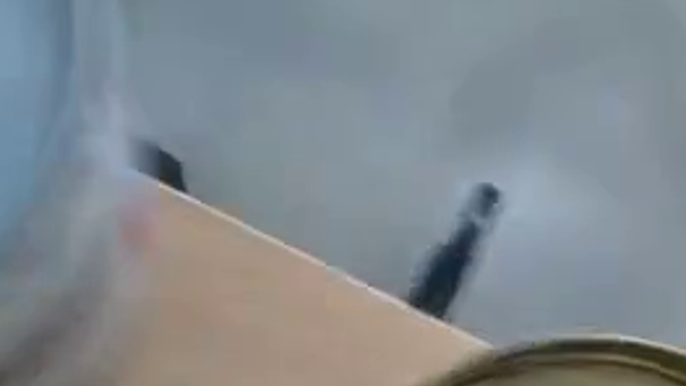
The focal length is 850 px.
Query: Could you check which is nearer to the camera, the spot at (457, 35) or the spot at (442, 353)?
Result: The spot at (442, 353)
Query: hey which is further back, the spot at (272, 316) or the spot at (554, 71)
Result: The spot at (554, 71)
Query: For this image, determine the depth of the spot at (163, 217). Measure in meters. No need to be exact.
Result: 0.18 metres
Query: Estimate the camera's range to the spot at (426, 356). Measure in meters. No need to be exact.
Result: 0.17 metres
